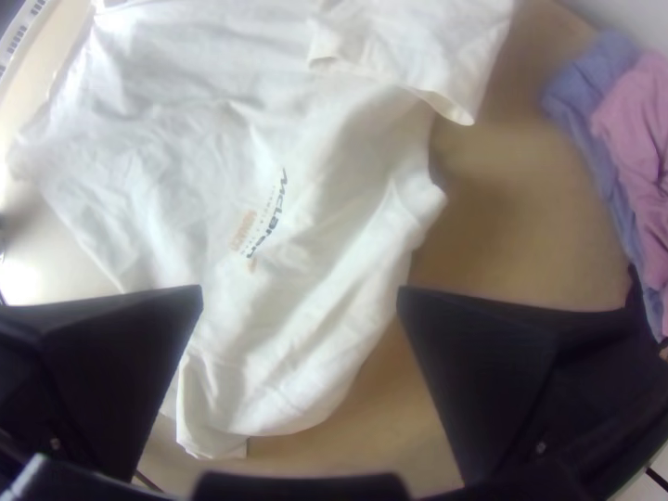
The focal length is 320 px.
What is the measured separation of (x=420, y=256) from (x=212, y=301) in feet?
0.552

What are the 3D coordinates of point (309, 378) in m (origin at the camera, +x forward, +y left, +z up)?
(0.214, 0.016, -0.091)

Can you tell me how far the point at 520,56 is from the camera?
0.758ft

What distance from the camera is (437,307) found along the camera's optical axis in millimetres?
88

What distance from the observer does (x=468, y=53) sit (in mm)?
194

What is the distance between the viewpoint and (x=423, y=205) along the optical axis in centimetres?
21.9

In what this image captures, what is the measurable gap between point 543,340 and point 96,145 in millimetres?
417

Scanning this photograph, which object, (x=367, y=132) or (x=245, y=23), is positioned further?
(x=245, y=23)

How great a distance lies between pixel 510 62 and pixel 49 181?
1.874ft

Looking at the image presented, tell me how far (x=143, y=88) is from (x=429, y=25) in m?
0.303

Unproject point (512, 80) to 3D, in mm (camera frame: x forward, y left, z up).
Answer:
(233, -173, 151)

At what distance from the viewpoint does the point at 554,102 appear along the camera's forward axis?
21.3 cm

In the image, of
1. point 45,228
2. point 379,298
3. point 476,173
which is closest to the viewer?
point 379,298

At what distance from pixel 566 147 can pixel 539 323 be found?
0.878 feet

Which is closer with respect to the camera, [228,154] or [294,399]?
[294,399]

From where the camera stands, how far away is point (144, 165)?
0.274 meters

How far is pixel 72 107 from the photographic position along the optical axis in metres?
0.293

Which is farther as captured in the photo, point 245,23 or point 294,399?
point 245,23

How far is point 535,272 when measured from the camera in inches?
9.17

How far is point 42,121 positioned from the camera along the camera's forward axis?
30.4cm

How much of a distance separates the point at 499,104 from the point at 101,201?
0.416 m

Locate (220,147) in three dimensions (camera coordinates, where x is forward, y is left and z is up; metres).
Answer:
(0.263, 0.102, 0.091)

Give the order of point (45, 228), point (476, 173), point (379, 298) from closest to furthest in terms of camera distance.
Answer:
point (379, 298) → point (476, 173) → point (45, 228)
